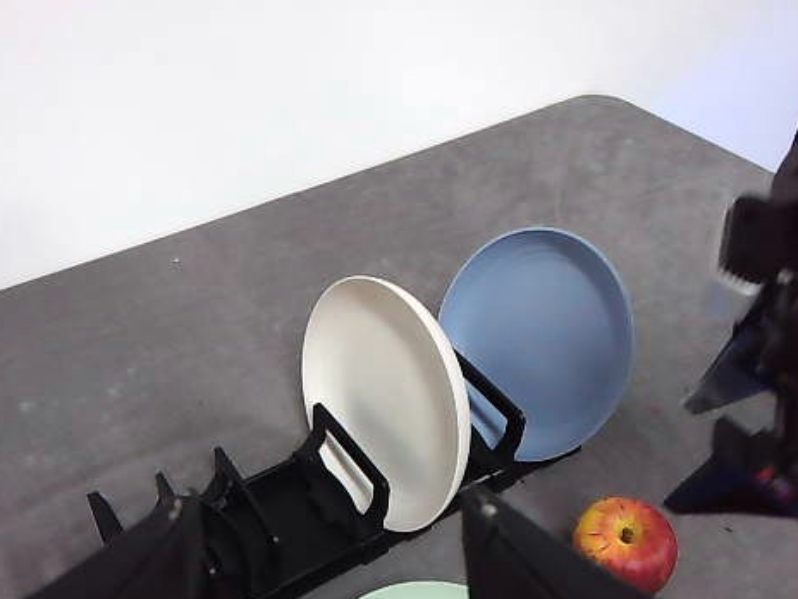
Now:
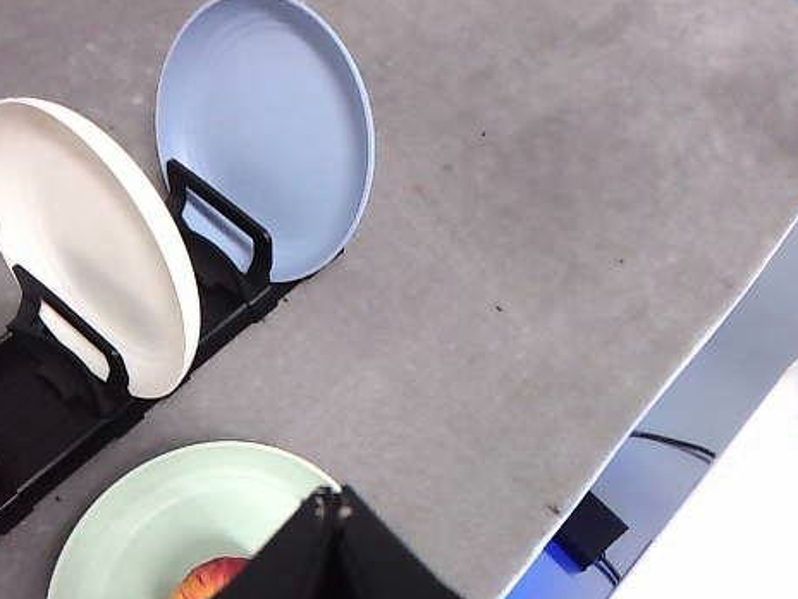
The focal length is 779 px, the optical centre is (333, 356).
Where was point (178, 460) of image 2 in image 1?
[416, 591]
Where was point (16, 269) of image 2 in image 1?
[316, 406]
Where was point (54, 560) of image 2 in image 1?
out of view
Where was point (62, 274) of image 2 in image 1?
[349, 418]
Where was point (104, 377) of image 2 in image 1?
[363, 509]
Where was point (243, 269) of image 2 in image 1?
[491, 446]
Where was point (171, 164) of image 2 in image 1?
hidden
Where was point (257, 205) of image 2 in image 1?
[513, 394]
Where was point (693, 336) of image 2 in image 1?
out of view
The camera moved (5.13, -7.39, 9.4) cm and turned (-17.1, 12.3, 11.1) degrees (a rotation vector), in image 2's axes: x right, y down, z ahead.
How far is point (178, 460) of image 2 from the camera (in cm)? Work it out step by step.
Same point in image 1: (416, 591)
Lens distortion: small
Without the rotation = (416, 591) rotated by (17.1, -12.3, -11.1) degrees = (268, 349)
Shift in y = 349 - 460 = -111 px
Pixels from centre = 349 - 356 = -7 px
Depth = (focal length × move down - pixels from centre × move ahead) / shift = (779 × (-7.39) - (-7) × 9.4) / (-111) = (-5756.81 - (-65.8)) / (-111) = -5691.01 / (-111) = 51.3 cm
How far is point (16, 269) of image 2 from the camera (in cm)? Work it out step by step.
Same point in image 1: (316, 406)
Lens distortion: small
Without the rotation = (316, 406) rotated by (17.1, -12.3, -11.1) degrees = (130, 188)
Shift in x = 130 - 16 = 114 px
Pixels from centre = 130 - 333 = -203 px
Depth = (focal length × move right - pixels from centre × move ahead) / shift = (779 × 5.13 - (-203) × 9.4) / 114 = (3996.27 - (-1908.2)) / 114 = 5904.47 / 114 = 51.8 cm
